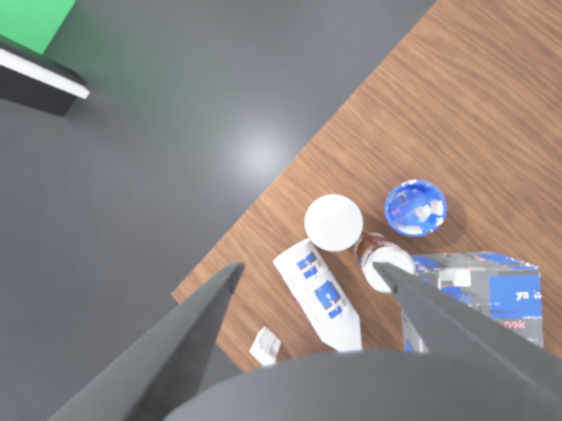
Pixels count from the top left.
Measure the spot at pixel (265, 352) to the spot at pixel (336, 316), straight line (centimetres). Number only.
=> 13
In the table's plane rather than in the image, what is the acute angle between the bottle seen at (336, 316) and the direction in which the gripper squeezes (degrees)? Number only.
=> 58
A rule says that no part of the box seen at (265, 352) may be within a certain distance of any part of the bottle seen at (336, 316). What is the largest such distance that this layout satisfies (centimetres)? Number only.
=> 8
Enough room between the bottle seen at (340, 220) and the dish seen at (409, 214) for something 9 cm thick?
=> nope
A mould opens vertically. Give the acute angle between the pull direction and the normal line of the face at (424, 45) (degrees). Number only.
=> 0
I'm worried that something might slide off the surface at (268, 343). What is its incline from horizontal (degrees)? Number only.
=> 90
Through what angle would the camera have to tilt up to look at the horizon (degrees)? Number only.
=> 79
